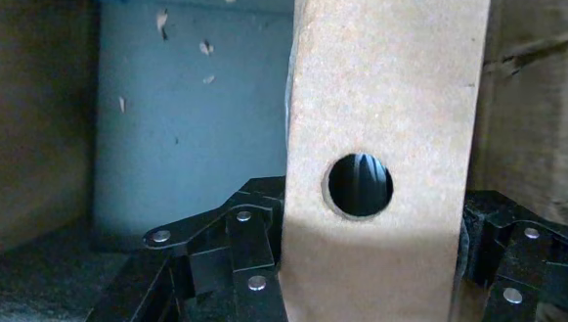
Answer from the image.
Of the two, point (103, 176) and point (357, 10), which one is farther back?
point (103, 176)
In terms of depth, which comes first from the camera: the box at (391, 81) or point (105, 33)?
box at (391, 81)
Checking: how far is point (262, 299) from my camera right now (cm)? Roughly is fine. Digits only.
9
Nearer to camera: point (307, 128), or point (182, 77)?
point (307, 128)
Looking at this photo, what's the depth of point (325, 249) (cm)? Roughly is fine. Digits only.
12
